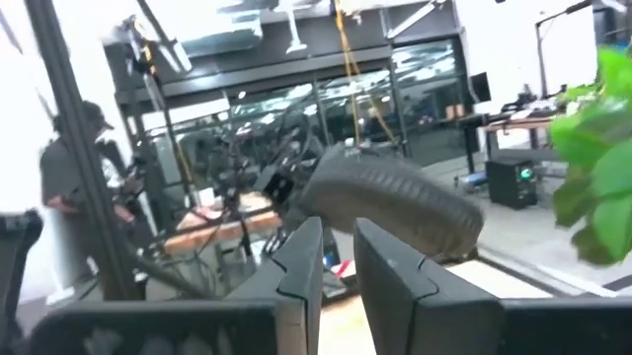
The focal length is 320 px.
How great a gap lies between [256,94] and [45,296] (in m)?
3.640

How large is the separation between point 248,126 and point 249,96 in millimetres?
488

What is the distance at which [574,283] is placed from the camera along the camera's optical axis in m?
1.958

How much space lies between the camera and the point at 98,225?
61.3 centimetres

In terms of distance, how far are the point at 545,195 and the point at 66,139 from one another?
157.36 inches

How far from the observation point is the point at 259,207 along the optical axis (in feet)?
6.266

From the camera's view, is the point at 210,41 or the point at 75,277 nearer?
the point at 75,277

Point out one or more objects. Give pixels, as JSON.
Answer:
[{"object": "person", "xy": [74, 177]}]

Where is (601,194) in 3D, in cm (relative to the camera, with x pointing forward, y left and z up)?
(16.9, -15.3, -1.1)

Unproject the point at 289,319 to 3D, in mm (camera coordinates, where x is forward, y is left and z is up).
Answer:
(46, 4, -21)

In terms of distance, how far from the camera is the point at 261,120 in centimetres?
517.9

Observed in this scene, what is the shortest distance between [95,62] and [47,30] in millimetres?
4546

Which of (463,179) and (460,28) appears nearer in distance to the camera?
(463,179)

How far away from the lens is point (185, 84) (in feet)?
16.434

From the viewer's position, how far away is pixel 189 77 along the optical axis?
5.006 metres

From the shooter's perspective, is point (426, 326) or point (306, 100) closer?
point (426, 326)

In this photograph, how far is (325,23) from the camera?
17.027 feet

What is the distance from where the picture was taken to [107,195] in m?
0.619
